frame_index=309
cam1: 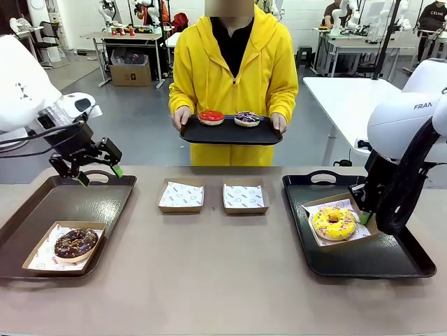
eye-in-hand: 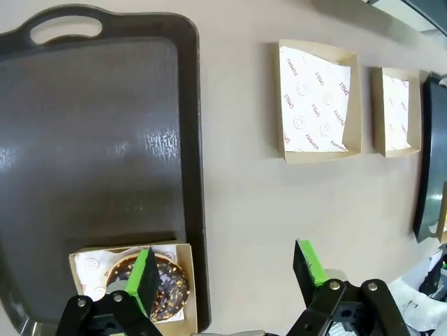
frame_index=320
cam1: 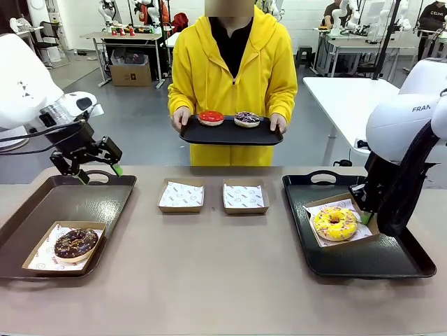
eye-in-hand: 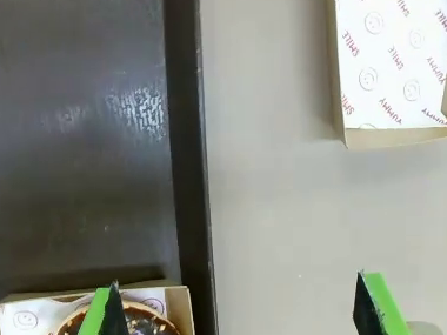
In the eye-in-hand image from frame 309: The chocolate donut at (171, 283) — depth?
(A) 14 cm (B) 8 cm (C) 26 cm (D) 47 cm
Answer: (C) 26 cm
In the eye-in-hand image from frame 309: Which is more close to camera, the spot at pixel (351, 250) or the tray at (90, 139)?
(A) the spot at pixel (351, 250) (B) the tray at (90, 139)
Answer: (B) the tray at (90, 139)
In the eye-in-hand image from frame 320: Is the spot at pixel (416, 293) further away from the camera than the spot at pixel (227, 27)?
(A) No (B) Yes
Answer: (B) Yes
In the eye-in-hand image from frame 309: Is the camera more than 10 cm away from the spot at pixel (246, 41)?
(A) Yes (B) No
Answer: (A) Yes
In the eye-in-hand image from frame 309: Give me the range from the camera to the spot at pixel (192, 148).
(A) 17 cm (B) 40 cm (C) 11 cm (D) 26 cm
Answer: (D) 26 cm
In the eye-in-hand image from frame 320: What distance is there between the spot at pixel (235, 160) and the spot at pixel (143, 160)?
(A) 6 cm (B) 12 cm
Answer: (A) 6 cm
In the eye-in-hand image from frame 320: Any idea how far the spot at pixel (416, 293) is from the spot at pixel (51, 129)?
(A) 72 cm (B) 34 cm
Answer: (B) 34 cm
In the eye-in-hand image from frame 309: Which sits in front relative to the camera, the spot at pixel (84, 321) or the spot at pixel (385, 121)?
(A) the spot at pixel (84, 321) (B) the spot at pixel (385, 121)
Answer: (A) the spot at pixel (84, 321)
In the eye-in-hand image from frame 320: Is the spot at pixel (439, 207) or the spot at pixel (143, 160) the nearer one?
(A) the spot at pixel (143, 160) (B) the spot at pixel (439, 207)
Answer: (A) the spot at pixel (143, 160)
